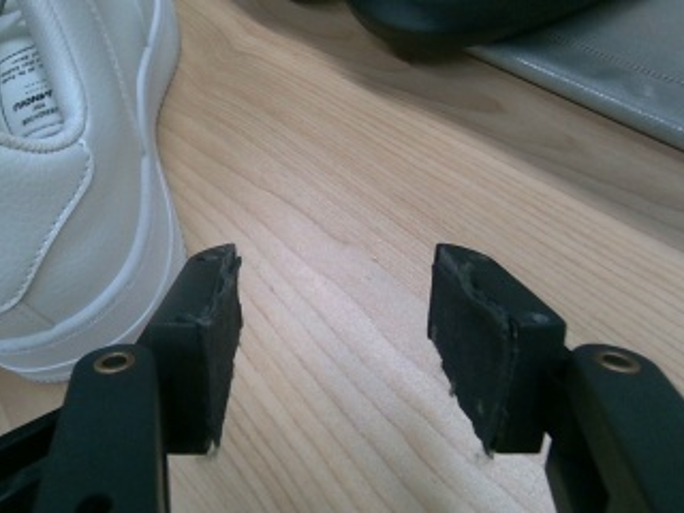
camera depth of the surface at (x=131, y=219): 150 mm
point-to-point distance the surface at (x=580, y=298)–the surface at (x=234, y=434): 126 mm
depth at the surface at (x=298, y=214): 196 mm
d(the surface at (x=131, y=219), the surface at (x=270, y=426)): 84 mm
